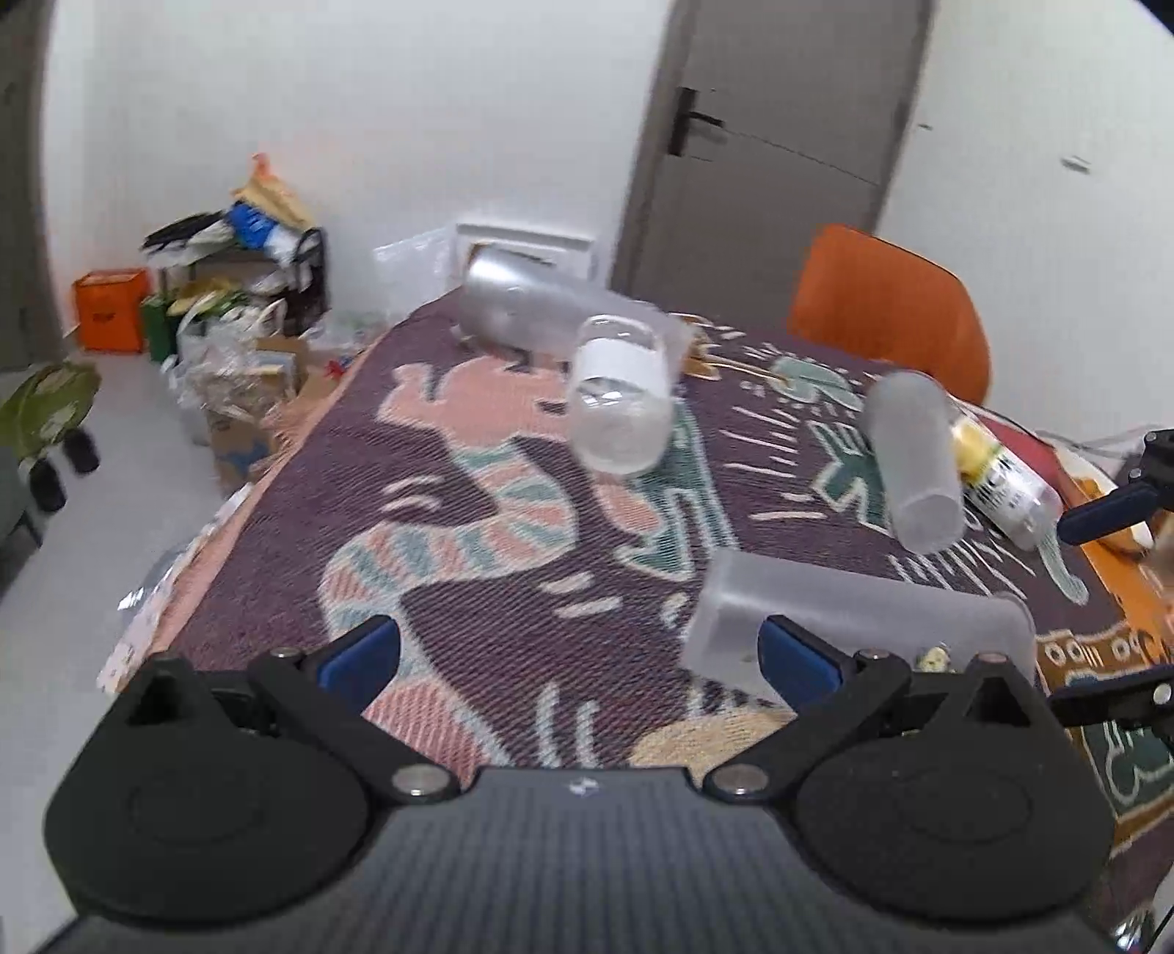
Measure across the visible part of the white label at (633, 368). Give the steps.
Actual size ≈ 5.9 cm
Edge pixels: (572, 361), (667, 372)
Size in the image = sqrt((667 - 572)^2 + (372 - 361)^2) = 96 px
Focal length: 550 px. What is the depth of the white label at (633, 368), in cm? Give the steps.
Depth = focal length * actual size / size in the image = 550 * 5.9 / 96 = 33.8 cm
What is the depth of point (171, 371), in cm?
112.9
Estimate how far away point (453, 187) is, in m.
1.546
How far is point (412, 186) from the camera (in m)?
1.530
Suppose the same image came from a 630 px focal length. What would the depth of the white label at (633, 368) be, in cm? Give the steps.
Depth = focal length * actual size / size in the image = 630 * 5.9 / 96 = 38.7 cm
